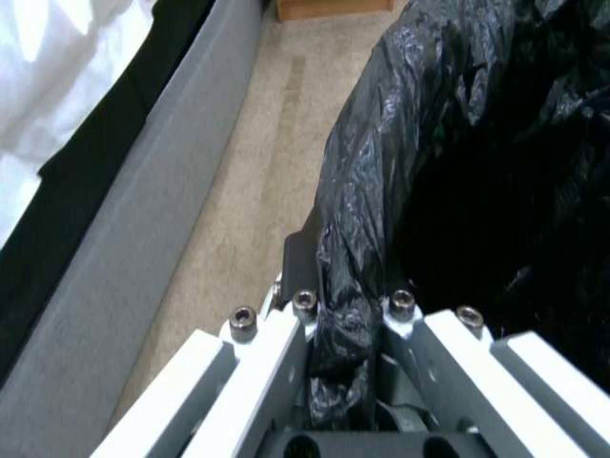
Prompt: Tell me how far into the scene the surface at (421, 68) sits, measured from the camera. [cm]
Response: About 11.6 centimeters.

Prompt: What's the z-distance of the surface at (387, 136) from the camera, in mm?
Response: About 107 millimeters.

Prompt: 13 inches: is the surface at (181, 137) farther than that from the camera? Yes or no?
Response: Yes.

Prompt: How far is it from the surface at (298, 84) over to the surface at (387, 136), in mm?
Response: About 845 millimeters.

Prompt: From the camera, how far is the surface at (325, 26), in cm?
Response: About 106.4 centimeters.

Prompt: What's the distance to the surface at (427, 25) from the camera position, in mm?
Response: About 123 millimeters.

